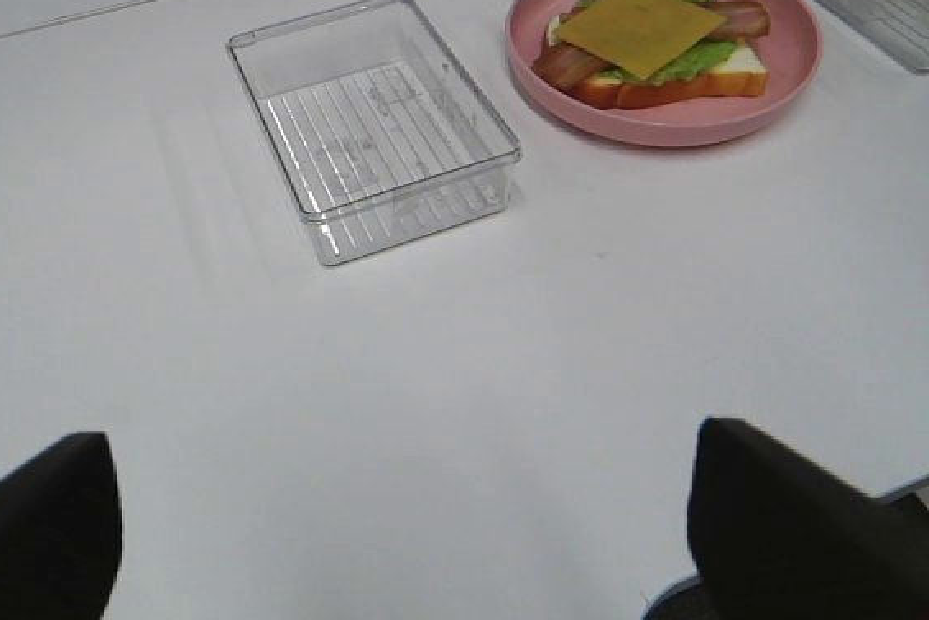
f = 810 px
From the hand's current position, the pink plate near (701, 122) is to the right.
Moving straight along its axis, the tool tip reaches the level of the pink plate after 0.397 metres.
